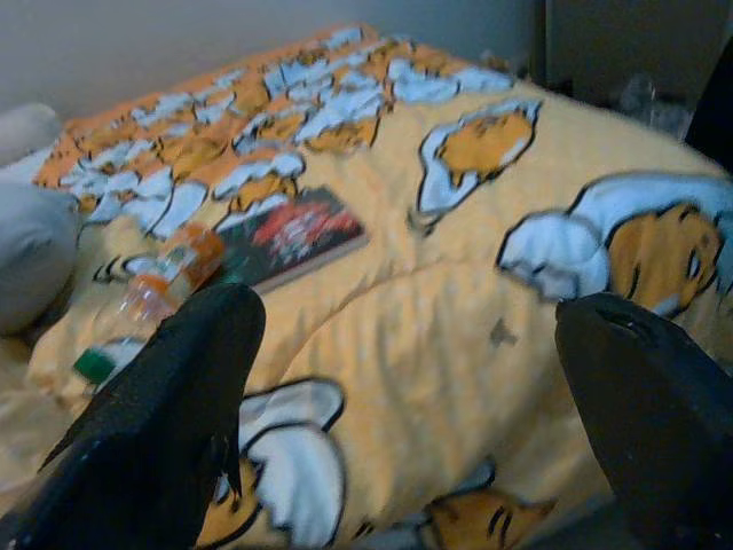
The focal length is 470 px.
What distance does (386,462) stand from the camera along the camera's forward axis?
397 mm

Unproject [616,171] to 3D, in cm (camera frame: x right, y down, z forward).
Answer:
(25.1, -11.0, 47.5)

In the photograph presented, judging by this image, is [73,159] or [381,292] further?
[73,159]

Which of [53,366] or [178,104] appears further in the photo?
[178,104]

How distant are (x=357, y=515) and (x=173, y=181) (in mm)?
601

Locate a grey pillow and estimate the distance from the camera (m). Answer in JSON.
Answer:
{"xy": [28, 246], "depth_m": 0.431}

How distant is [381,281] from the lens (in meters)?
0.46

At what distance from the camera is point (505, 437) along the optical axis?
0.45 meters

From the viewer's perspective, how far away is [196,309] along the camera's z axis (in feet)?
0.28

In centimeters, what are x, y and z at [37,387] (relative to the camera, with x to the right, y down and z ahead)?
(-29.8, 9.6, 42.4)

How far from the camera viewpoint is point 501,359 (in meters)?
0.43

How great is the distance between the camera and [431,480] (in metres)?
0.41

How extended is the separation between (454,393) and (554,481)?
172 millimetres

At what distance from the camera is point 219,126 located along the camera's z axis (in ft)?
3.03

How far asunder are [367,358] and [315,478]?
4.23 inches

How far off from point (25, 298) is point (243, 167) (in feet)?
1.16

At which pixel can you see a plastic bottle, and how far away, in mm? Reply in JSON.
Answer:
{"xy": [149, 298], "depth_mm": 454}

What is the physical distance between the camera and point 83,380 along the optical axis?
1.442ft
